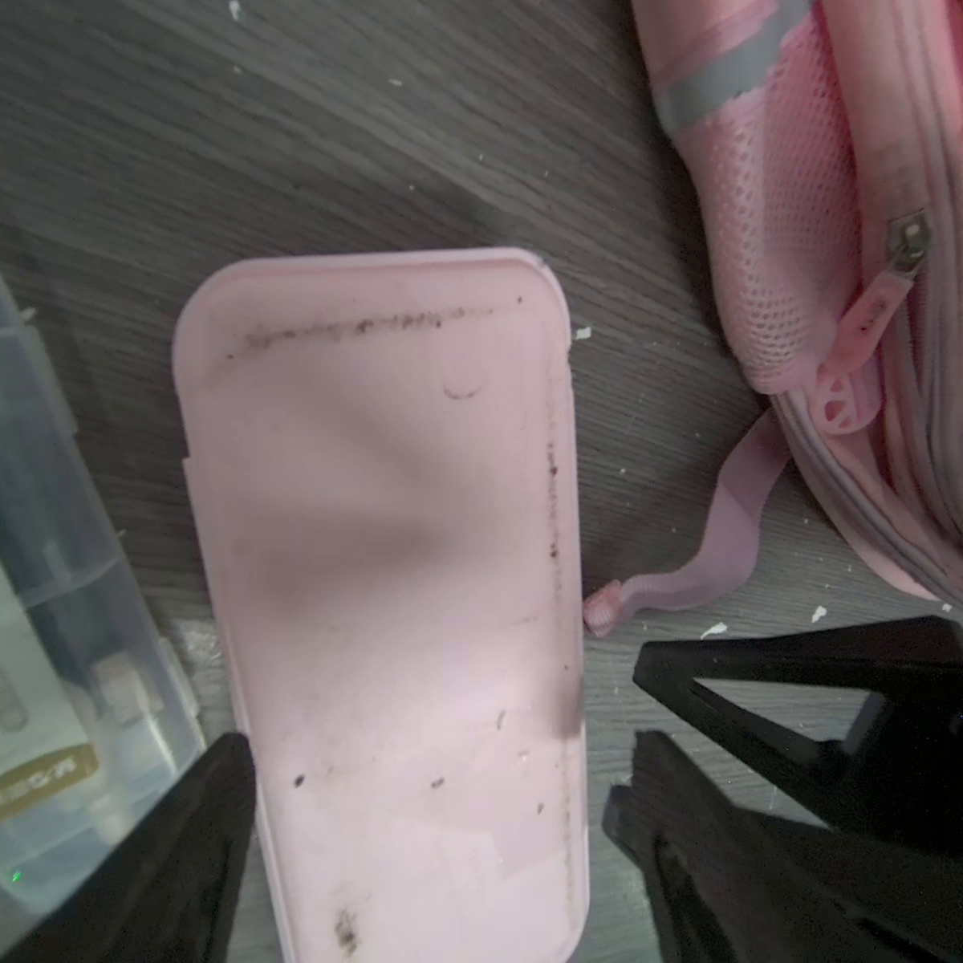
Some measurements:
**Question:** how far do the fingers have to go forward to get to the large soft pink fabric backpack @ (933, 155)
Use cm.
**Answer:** roughly 10 cm

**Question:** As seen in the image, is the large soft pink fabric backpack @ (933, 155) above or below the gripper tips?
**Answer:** above

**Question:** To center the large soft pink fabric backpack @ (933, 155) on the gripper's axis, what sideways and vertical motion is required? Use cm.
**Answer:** right 14 cm / up 9 cm

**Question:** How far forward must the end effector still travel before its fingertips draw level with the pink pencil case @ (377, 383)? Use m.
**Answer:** roughly 0.04 m

